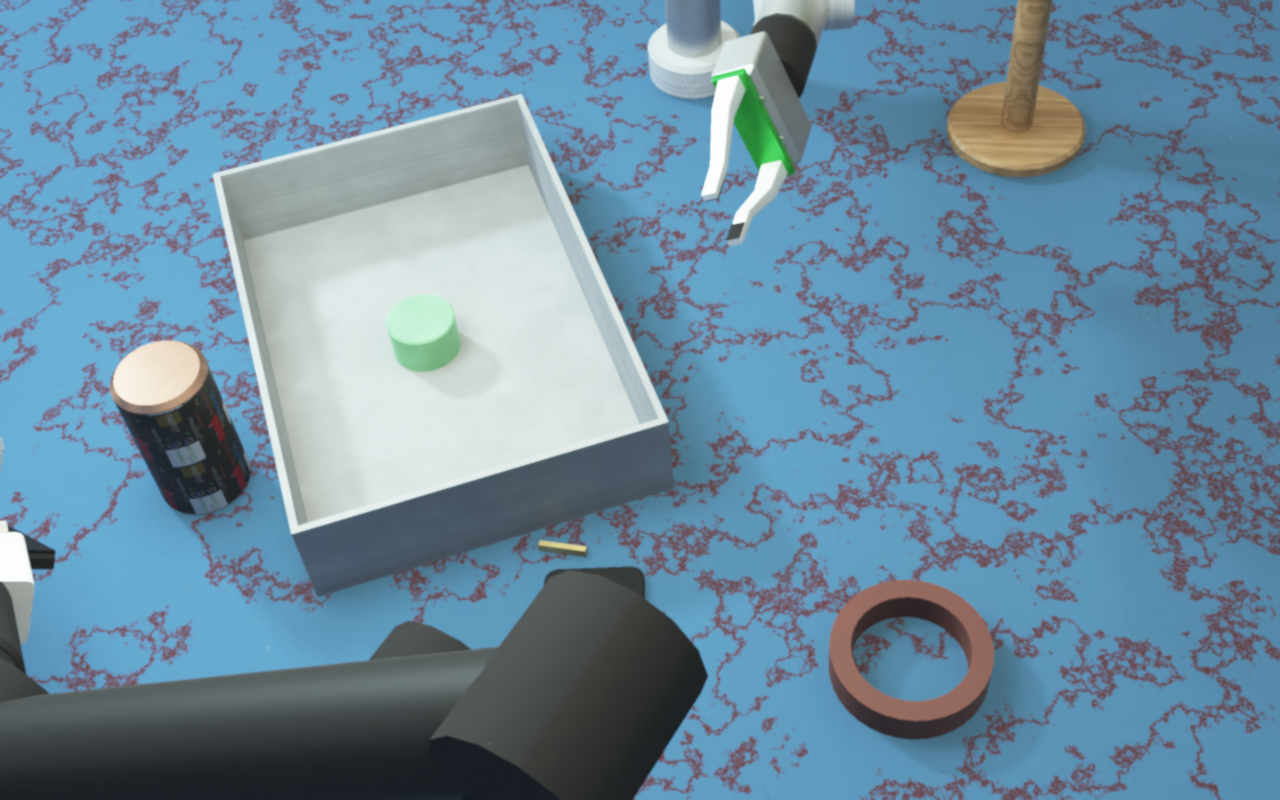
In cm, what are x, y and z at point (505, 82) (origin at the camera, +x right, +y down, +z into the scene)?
(-12.4, -29.2, 140.6)

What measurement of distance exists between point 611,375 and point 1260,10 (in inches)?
28.39

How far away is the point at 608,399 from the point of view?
1.146 meters

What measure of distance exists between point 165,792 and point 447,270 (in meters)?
0.646

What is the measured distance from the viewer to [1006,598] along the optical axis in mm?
1014

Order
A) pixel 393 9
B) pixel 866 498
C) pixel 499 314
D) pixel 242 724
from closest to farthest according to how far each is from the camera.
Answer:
pixel 242 724
pixel 866 498
pixel 499 314
pixel 393 9

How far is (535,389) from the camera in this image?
3.797 feet

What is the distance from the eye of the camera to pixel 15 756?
0.697m

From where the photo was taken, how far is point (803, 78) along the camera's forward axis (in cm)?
105.0

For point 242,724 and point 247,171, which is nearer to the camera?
point 242,724

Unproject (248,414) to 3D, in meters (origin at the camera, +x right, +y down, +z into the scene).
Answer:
(-0.298, 0.011, 1.165)

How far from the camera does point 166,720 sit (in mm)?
667

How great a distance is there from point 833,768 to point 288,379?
1.701 ft

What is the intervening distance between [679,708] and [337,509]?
541mm

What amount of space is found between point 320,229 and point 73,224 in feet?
0.728

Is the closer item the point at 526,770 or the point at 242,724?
the point at 526,770

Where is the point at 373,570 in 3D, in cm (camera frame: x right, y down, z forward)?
(-18.3, 11.7, 105.0)

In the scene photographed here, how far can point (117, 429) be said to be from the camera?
3.818 feet

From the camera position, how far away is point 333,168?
126.2 centimetres

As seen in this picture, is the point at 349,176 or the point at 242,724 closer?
the point at 242,724

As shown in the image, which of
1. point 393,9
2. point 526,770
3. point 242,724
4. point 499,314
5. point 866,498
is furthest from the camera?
point 393,9

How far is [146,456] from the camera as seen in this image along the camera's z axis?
105.8 centimetres

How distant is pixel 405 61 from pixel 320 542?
59.4cm
